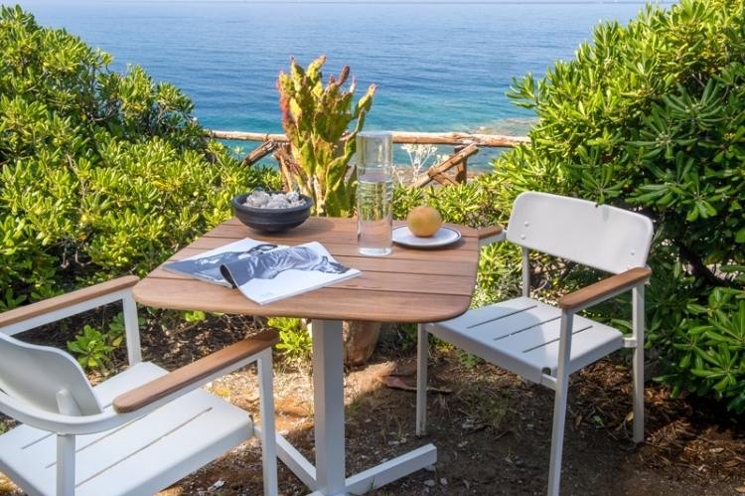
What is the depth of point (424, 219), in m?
2.107
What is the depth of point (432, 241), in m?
2.119
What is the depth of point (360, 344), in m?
3.086
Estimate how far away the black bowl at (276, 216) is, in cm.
212.9
